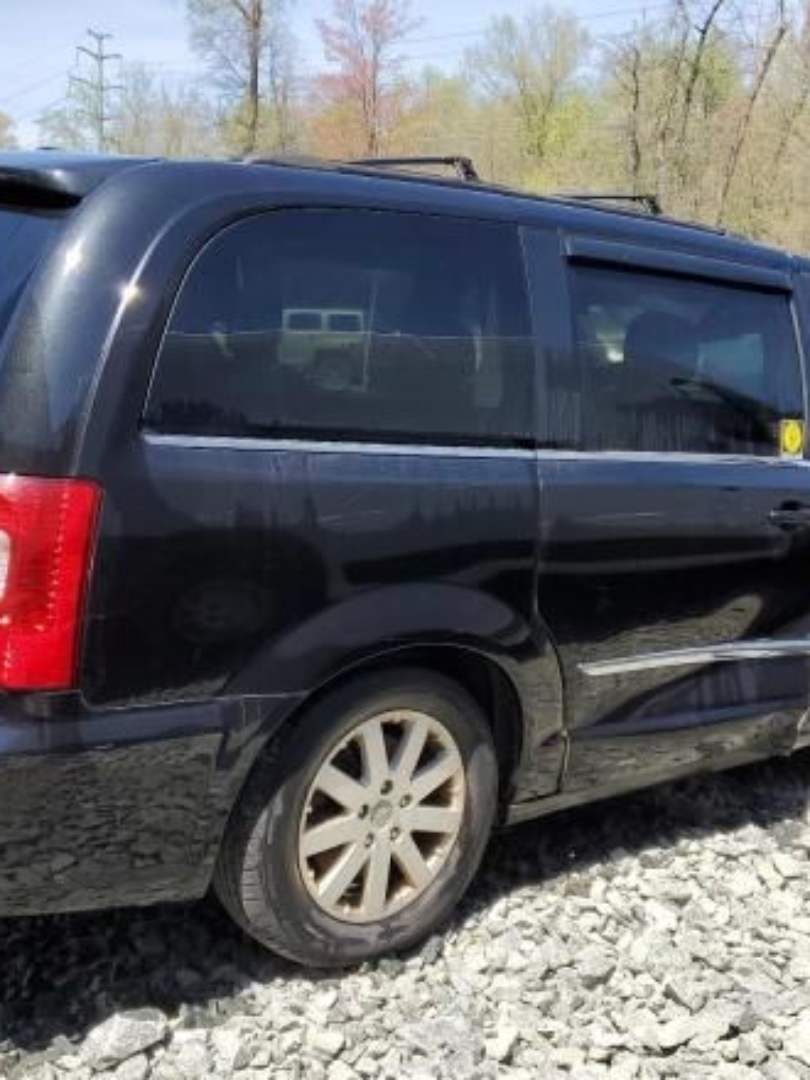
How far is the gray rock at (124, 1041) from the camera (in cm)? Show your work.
Edges: (81, 1055), (165, 1015)
Physical size ~ 20.6 cm
Size in pixels = sqrt((165 - 81)**2 + (1055 - 1015)**2) = 93 px
Focal length ~ 1270 px
Depth = focal length * physical size / size in pixels = 1270 * 20.6 / 93 = 281.3 cm
